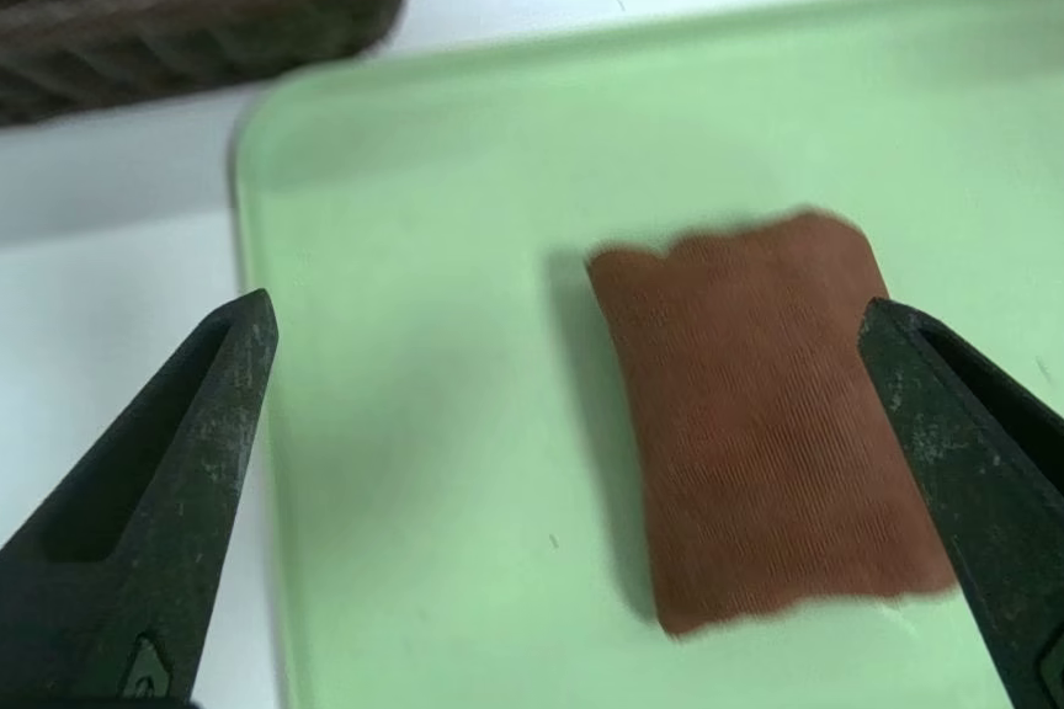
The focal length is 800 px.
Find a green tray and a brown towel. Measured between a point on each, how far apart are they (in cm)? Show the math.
Green tray: pixel (1021, 116), depth ≈ 30.1 cm
Brown towel: pixel (786, 510), depth ≈ 21.4 cm
Gap in the image plane ≈ 18.0 cm
Depth gap = 30.1 - 21.4 = 8.7 cm
Straight-line distance = sqrt(gap in the image plane^2 + depth gap^2) = sqrt(18.0^2 + 8.7^2) = 20.0 cm
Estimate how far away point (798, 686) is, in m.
0.251
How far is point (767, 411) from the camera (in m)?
0.219
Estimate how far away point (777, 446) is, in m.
0.217
